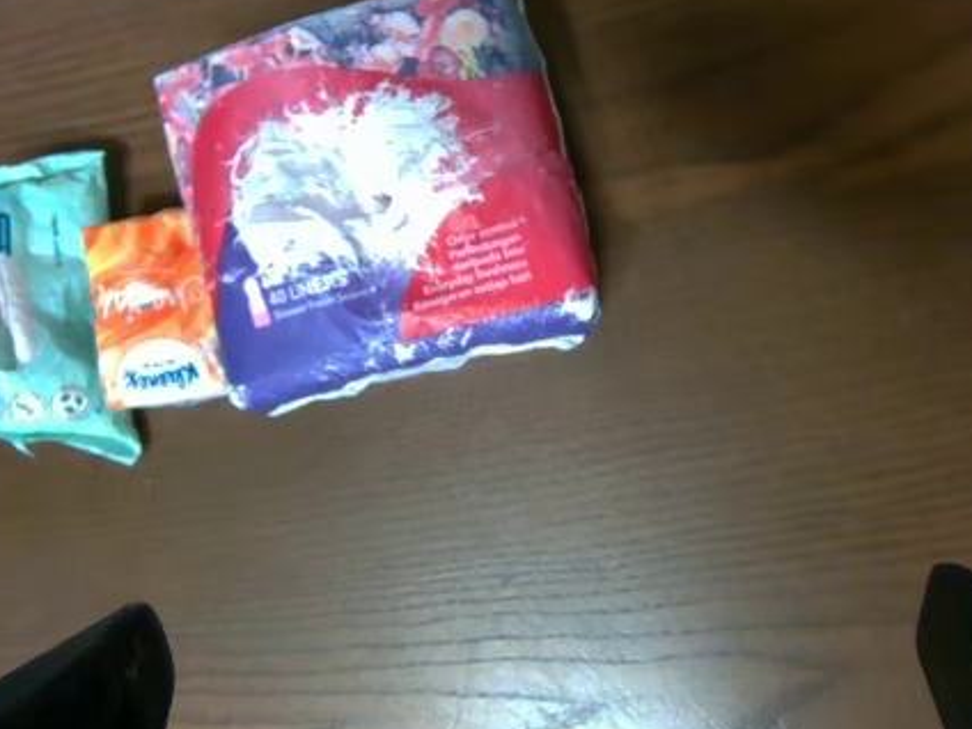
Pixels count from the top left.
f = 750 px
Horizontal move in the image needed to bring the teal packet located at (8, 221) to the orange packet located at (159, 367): right.
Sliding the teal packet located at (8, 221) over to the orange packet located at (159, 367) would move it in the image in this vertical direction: down.
